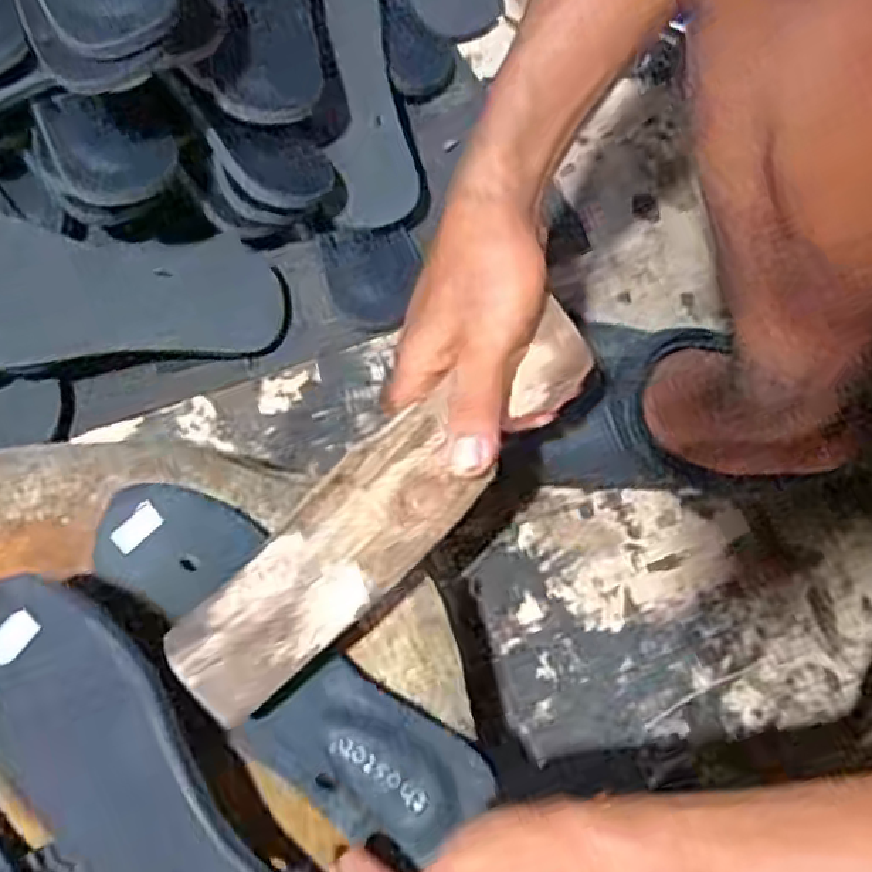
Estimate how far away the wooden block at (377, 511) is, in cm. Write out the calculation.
Edge pixels: (192, 696), (573, 321)
True size: about 24.9 cm
Size in pixels = sqrt((573 - 192)^2 + (696 - 321)^2) = 535 px
Focal length: about 880 px
Distance from the camera = focal length * true size / size in pixels = 880 * 24.9 / 535 = 41.0 cm
